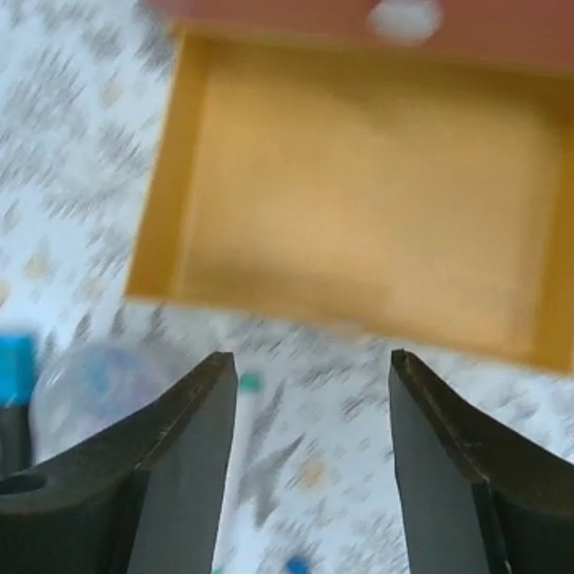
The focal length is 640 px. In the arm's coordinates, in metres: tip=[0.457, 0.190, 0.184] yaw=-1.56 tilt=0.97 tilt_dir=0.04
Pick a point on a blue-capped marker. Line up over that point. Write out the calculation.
Blue-capped marker: at (7, 382)
Where the gripper would land: (327, 354)
Gap right in the picture ≈ -0.153 m
Gap up in the picture ≈ -0.014 m
Picture right, in the arm's axes = (cos(yaw), sin(yaw)) = (cos(-1.56), sin(-1.56)) = (0.011, -1.000)
Picture up, in the arm's axes = (-sin(yaw), cos(yaw)) = (1.000, 0.011)
Move = gap right · picture right + gap up · picture up = -0.153 · (0.011, -1.000) + (-0.014) · (1.000, 0.011) = (-0.016, 0.153) m
Goal = tip + move = (0.457, 0.190) + (-0.016, 0.153) = (0.441, 0.343) m
Length of the move = √((-0.016)² + 0.153²) = 0.154 m
Lined up to begin with (within 0.02 m)? 0.154 ≥ 0.02, so no
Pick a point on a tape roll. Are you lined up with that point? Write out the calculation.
Tape roll: at (103, 372)
Where the gripper would land: (327, 354)
Gap right in the picture ≈ -0.094 m
Gap up in the picture ≈ -0.008 m
Picture right, in the arm's axes = (cos(yaw), sin(yaw)) = (cos(-1.56), sin(-1.56)) = (0.011, -1.000)
Picture up, in the arm's axes = (-sin(yaw), cos(yaw)) = (1.000, 0.011)
Move = gap right · picture right + gap up · picture up = -0.094 · (0.011, -1.000) + (-0.008) · (1.000, 0.011) = (-0.009, 0.094) m
Goal = tip + move = (0.457, 0.190) + (-0.009, 0.094) = (0.448, 0.284) m
Length of the move = √((-0.009)² + 0.094²) = 0.094 m
Lined up (within 0.02 m)? 0.094 ≥ 0.02, so no
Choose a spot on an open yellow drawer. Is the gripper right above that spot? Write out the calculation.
Open yellow drawer: at (364, 193)
Where the gripper would land: (327, 354)
Gap right in the picture ≈ 0.018 m
Gap up in the picture ≈ 0.080 m
Picture right, in the arm's axes = (cos(yaw), sin(yaw)) = (cos(-1.56), sin(-1.56)) = (0.011, -1.000)
Picture up, in the arm's axes = (-sin(yaw), cos(yaw)) = (1.000, 0.011)
Move = gap right · picture right + gap up · picture up = 0.018 · (0.011, -1.000) + 0.080 · (1.000, 0.011) = (0.080, -0.017) m
Goal = tip + move = (0.457, 0.190) + (0.080, -0.017) = (0.537, 0.173) m
Length of the move = √(0.080² + (-0.017)²) = 0.082 m
Lined up (within 0.02 m)? 0.082 ≥ 0.02, so no
